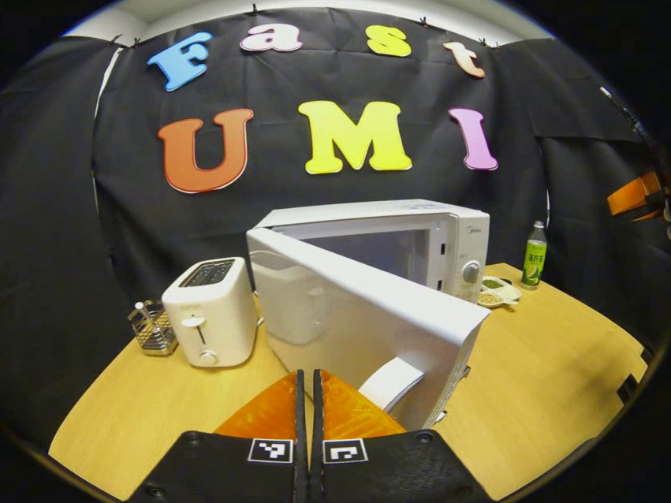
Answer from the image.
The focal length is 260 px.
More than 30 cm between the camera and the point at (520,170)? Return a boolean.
true
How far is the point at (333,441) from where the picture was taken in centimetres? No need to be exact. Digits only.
6
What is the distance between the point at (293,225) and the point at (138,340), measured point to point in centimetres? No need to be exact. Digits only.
40
